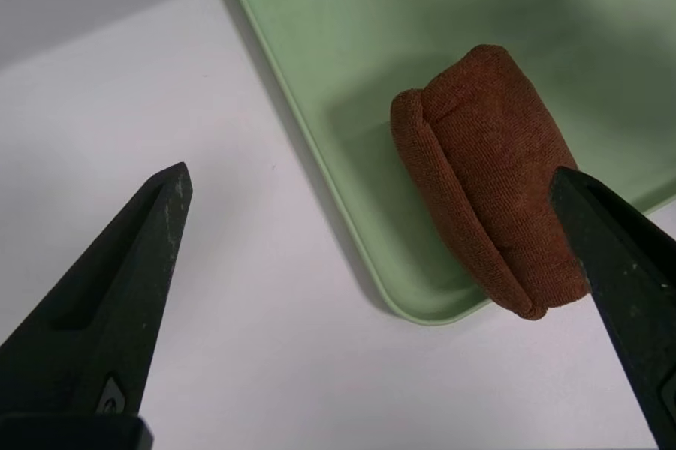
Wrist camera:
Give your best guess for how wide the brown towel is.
Close to 2.9 inches.
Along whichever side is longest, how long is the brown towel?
It measures roughly 4.7 inches.
